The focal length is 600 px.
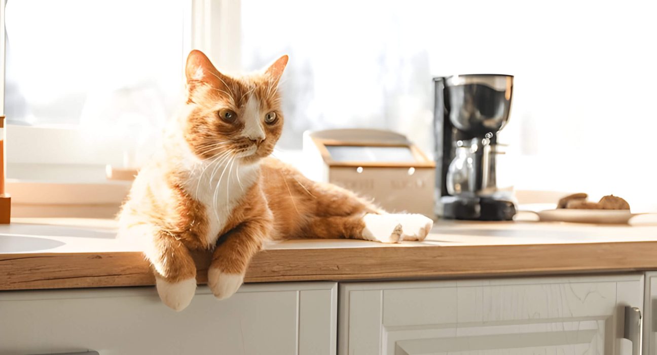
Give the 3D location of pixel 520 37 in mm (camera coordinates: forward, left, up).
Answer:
(1794, -571, 414)

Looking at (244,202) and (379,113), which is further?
(379,113)

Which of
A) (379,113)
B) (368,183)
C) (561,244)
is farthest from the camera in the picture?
(379,113)

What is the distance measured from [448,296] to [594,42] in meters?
1.16

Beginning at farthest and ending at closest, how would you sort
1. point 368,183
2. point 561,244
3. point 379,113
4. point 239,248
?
1. point 379,113
2. point 368,183
3. point 561,244
4. point 239,248

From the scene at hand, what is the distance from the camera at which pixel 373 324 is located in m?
0.97

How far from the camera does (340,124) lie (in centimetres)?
168

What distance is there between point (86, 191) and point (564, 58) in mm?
1387

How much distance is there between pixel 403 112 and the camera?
173 cm

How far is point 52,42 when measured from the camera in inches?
57.1

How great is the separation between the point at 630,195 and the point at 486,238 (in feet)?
2.12

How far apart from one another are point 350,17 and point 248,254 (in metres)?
0.99

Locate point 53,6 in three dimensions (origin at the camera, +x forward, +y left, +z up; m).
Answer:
(1.44, 0.66, 0.41)

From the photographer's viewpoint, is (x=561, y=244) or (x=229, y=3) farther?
(x=229, y=3)

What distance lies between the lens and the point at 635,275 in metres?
1.10

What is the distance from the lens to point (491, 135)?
157cm

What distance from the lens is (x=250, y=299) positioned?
0.91 meters

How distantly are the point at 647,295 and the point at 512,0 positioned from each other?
1.01 meters

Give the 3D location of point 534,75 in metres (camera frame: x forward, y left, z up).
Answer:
(1.80, -0.61, 0.30)

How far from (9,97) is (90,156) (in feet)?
0.74

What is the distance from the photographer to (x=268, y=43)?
1605 millimetres

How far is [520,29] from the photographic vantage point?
1.79 m

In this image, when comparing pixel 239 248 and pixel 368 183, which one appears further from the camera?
pixel 368 183
